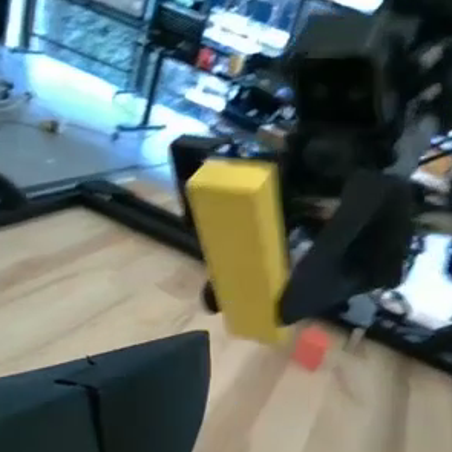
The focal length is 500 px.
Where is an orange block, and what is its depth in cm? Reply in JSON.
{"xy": [311, 337], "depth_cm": 53.9}
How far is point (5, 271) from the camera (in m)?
0.490
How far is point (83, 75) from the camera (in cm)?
465.2
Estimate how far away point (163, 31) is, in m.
4.087
